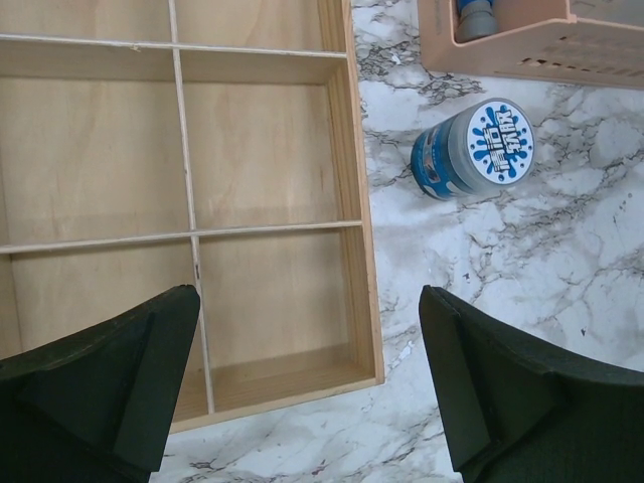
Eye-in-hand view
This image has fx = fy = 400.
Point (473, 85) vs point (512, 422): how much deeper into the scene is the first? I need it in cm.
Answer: 27.7
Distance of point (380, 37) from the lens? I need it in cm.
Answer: 32.4
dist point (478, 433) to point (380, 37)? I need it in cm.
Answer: 31.7
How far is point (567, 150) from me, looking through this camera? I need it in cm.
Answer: 38.8
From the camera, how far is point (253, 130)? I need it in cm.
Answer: 28.6
